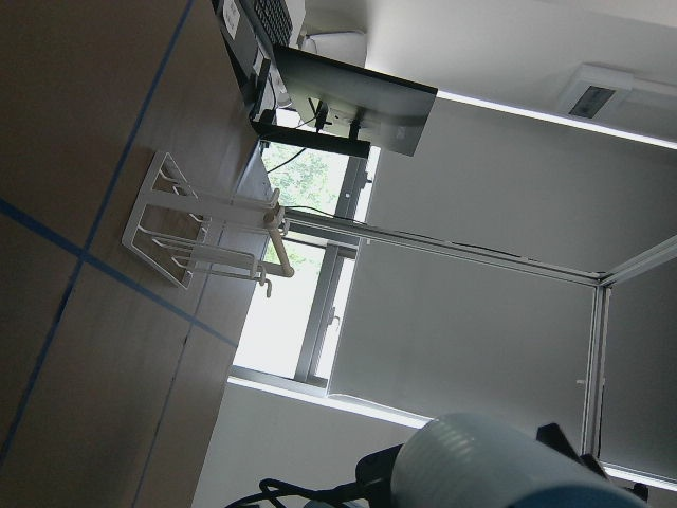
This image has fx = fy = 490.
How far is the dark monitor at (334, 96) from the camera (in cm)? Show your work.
Physical size ≈ 31.0 cm
Opposite edges: (285, 83), (425, 122)
Size in pixels = √((425 - 285)² + (122 - 83)²) = 145 px
Depth = focal length · physical size / size in pixels = 490 · 31.0 / 145 = 104.8 cm
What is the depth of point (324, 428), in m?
2.283
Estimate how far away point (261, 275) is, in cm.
69.6
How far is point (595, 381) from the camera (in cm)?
124.3
